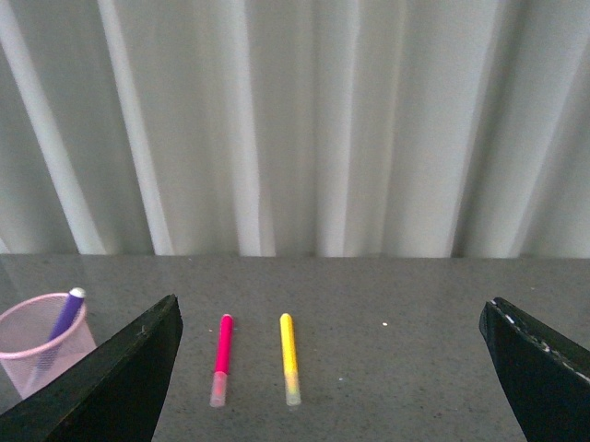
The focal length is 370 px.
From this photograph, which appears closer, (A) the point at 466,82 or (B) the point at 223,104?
(A) the point at 466,82

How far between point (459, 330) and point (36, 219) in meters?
0.732

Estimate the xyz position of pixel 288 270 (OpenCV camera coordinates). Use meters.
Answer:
(-0.013, 0.078, 0.645)

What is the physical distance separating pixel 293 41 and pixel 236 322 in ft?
1.351

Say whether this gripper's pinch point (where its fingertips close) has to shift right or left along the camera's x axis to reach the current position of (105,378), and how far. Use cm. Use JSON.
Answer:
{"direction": "left", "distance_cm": 4.3}

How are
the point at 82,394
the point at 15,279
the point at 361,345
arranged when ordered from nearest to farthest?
the point at 82,394
the point at 361,345
the point at 15,279

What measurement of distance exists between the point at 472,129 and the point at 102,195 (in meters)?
0.589

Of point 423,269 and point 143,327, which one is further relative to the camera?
point 423,269

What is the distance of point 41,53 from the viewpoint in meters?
0.486

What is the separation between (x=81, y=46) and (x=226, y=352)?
1.553 ft

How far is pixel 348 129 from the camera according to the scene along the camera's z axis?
1.748 ft

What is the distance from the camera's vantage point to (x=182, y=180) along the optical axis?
60.3cm

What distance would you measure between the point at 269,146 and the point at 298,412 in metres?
0.365

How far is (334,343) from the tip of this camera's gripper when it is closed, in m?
0.425

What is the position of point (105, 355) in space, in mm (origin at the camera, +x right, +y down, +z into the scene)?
(-39, 27, 74)

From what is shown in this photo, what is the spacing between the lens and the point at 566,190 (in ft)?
1.943

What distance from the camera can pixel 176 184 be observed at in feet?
1.967

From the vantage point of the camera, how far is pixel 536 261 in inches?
24.96

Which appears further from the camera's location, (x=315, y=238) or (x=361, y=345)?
(x=315, y=238)

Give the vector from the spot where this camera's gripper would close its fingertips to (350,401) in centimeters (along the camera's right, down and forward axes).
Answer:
(5.5, 17.8, 31.3)

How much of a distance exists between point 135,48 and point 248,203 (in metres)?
0.272

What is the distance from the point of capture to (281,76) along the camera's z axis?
0.526 metres

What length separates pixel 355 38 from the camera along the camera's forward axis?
475mm

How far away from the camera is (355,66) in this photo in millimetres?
490

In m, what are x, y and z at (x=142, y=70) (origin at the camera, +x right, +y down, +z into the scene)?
(-0.210, -0.214, 0.502)

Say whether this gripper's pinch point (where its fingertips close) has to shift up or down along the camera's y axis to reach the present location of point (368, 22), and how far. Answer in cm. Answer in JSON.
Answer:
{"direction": "up", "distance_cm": 28.6}

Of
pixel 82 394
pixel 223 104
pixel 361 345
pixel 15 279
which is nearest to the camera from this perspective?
pixel 82 394
